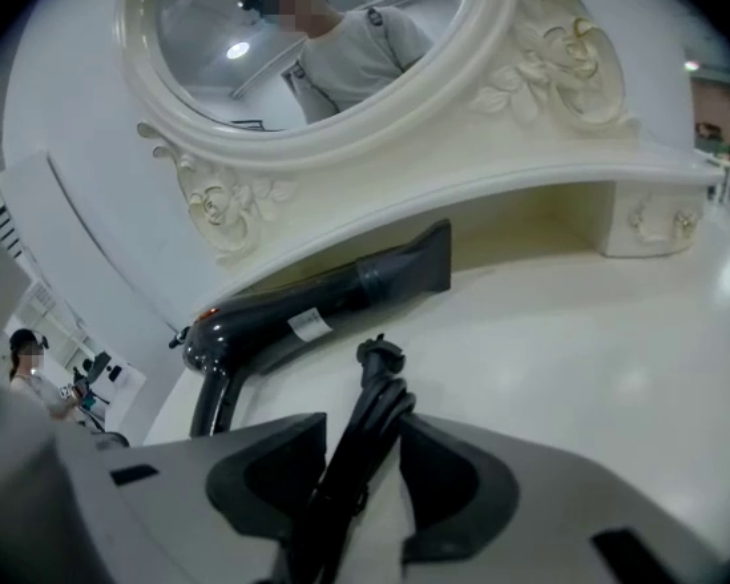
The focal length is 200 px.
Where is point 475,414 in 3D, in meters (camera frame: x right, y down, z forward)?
(0.068, 0.073, 0.100)

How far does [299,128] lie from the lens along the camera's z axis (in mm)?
193

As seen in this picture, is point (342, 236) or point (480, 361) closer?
point (480, 361)

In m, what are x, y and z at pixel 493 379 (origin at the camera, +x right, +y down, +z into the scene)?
(0.083, 0.055, 0.108)

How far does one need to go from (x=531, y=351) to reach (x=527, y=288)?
0.192 ft

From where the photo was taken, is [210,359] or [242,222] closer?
[210,359]

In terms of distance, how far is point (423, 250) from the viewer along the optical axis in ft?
0.482

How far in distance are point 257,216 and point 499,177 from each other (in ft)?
1.016

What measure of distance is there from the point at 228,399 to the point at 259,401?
0.121 ft

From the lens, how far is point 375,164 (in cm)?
21.6

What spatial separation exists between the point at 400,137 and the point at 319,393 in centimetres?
26.5

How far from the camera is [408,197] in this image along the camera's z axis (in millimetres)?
141

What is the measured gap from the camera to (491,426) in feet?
0.300

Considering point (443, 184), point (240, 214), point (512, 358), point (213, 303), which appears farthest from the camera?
point (240, 214)

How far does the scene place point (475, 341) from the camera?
0.433 feet

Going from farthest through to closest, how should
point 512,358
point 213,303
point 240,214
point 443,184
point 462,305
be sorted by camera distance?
point 240,214 → point 213,303 → point 462,305 → point 443,184 → point 512,358

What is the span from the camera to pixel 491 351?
12.1 cm

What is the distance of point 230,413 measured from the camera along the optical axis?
139 mm

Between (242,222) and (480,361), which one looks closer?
(480,361)

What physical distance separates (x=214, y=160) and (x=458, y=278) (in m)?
0.347

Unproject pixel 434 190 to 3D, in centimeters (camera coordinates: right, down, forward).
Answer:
(4.8, -7.1, 13.1)

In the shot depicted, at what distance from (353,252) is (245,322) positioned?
0.111 meters

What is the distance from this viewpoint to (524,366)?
0.104m
